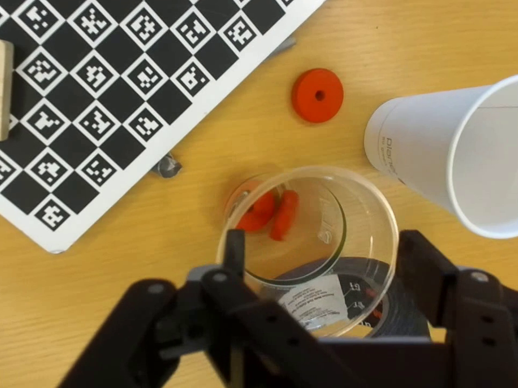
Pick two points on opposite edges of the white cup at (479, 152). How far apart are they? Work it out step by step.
Physical size ≈ 8.1 cm
Edge pixels: (467, 88), (497, 239)
Size in pixels = √((497 − 467)² + (239 − 88)²) = 154 px
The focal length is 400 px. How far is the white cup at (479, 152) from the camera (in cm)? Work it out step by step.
Depth = focal length × physical size ÷ size in pixels = 400 × 8.1 ÷ 154 = 21.0 cm
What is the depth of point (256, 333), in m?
0.089
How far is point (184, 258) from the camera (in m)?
0.291
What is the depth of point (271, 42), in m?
0.245
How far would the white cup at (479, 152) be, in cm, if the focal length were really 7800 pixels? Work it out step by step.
Depth = focal length × physical size ÷ size in pixels = 7800 × 8.1 ÷ 154 = 410.3 cm
